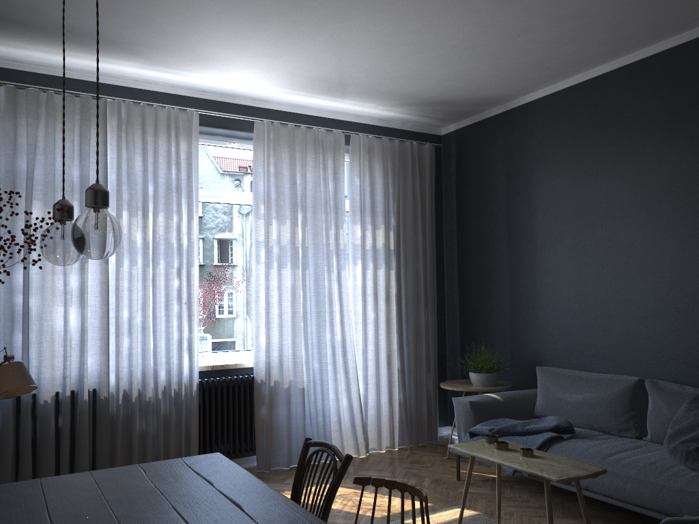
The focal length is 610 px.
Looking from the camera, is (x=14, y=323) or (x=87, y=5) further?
(x=14, y=323)

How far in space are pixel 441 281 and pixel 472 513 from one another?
8.65 ft

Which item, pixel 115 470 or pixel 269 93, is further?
pixel 269 93

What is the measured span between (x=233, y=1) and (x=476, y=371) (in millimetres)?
3267

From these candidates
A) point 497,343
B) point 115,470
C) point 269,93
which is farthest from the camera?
point 497,343

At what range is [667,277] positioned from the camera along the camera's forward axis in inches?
157

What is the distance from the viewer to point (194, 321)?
4481 mm

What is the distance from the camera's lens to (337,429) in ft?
16.5

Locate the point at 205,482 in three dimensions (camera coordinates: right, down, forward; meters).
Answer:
(-0.48, 0.70, 2.02)

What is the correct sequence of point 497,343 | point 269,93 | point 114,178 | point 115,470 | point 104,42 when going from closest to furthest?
point 115,470, point 104,42, point 114,178, point 269,93, point 497,343

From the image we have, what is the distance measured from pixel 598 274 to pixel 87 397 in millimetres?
3716

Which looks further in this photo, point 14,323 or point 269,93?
point 269,93

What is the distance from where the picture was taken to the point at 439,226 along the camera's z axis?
596 centimetres

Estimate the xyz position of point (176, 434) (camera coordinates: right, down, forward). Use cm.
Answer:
(-126, 118, 440)

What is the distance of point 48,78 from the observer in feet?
14.0

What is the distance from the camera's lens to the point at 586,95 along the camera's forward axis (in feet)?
14.9

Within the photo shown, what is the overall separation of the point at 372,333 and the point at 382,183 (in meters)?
1.35

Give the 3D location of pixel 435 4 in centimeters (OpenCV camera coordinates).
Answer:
(49, -152, 345)

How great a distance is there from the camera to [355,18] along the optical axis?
11.8 ft

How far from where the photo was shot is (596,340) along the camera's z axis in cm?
446

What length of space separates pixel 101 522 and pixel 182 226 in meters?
3.02

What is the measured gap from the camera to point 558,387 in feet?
14.1

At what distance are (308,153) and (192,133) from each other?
1.00 m
